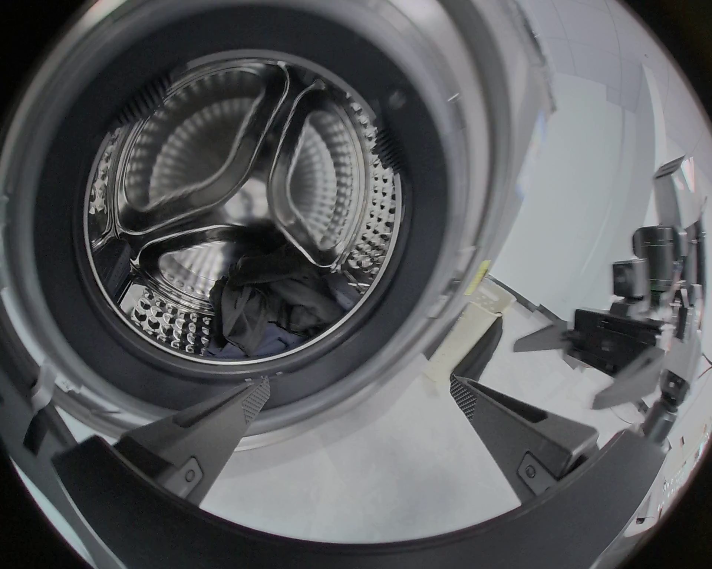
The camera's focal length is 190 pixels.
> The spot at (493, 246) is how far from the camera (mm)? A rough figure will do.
214 millimeters
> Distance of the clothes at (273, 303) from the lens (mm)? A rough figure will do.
283 millimeters
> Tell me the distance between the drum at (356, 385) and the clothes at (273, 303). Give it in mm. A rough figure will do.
170 millimeters
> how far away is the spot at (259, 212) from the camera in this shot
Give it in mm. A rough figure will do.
311 millimeters
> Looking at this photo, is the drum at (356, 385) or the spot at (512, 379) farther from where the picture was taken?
the spot at (512, 379)
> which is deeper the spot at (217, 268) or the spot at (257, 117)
the spot at (217, 268)
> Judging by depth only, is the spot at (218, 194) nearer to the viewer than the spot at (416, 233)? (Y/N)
N
